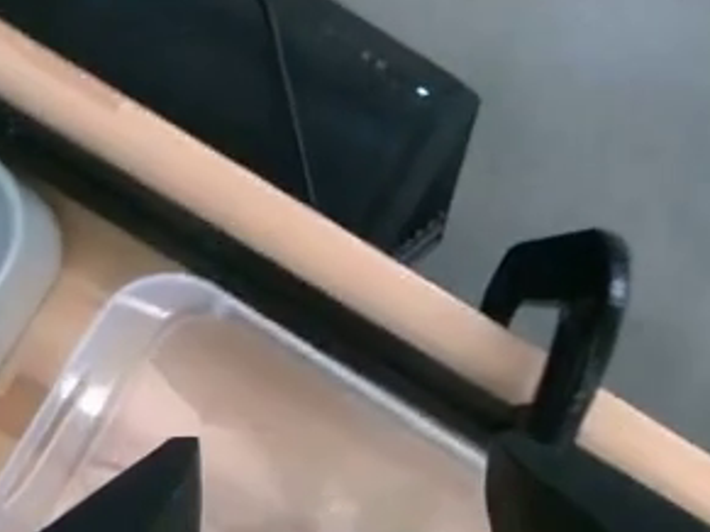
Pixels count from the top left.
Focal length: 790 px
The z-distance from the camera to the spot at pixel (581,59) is 120.5 cm.
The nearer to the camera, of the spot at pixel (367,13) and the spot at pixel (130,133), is the spot at pixel (130,133).
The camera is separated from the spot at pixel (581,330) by 29.1 cm.
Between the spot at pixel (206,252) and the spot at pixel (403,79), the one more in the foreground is the spot at pixel (206,252).
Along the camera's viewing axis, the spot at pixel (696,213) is 120.4 cm out.
